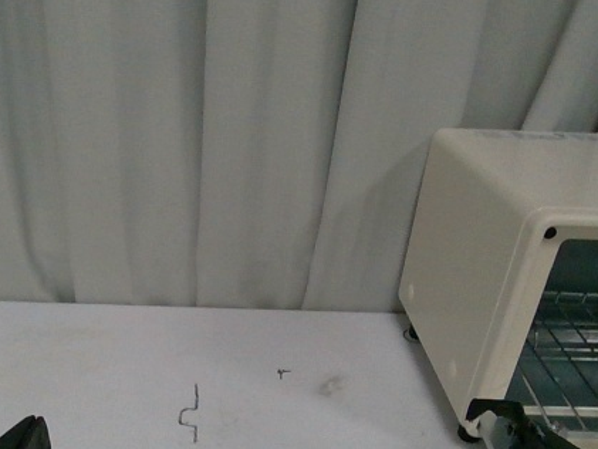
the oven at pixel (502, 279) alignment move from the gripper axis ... Right: 18 cm / down: 10 cm.
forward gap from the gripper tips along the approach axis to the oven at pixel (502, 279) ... 25 cm.
